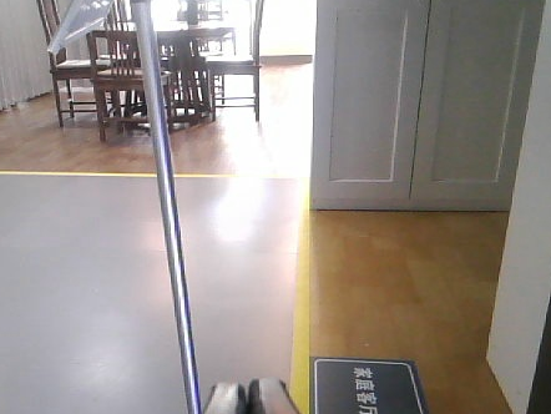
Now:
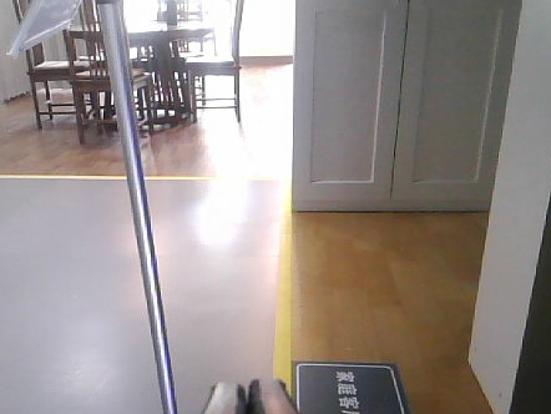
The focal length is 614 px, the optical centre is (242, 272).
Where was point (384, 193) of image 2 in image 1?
[403, 193]
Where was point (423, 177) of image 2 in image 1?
[442, 177]
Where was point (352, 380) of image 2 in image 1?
[369, 377]
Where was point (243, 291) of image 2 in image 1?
[262, 287]
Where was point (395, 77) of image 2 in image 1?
[416, 77]
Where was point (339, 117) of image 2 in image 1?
[359, 116]
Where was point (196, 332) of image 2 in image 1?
[215, 327]
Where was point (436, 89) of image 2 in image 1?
[457, 88]
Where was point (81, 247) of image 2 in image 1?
[102, 243]
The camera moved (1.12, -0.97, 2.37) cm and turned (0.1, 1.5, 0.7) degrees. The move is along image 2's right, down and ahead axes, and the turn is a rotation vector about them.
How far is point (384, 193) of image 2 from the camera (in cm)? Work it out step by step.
In image 1: (403, 193)
Lens distortion: small
Without the rotation = (403, 193) rotated by (-0.1, -1.5, -0.7) degrees = (385, 193)
Parallax in x = 385 − 384 = 1 px, too small to triangulate
Depth ≈ 294.7 cm
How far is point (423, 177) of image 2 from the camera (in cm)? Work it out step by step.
In image 1: (442, 177)
Lens distortion: small
Without the rotation = (442, 177) rotated by (-0.1, -1.5, -0.7) degrees = (423, 177)
Parallax in x = 423 − 423 = 0 px, too small to triangulate
Depth ≈ 289.9 cm
